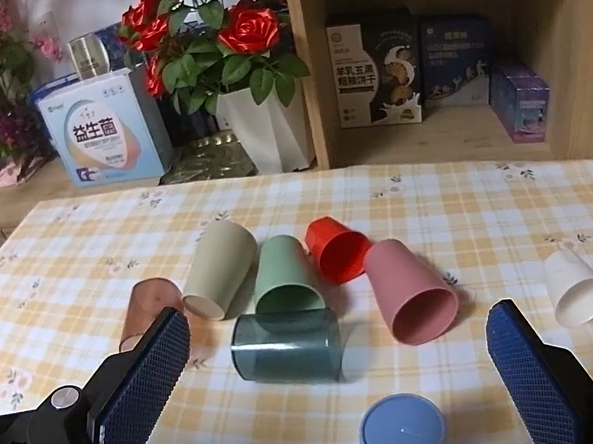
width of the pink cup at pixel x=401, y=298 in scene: 6.4 centimetres
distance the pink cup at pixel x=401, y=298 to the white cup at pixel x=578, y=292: 20.0 centimetres
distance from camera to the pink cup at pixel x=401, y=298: 36.4 centimetres
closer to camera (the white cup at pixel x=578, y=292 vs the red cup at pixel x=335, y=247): the white cup
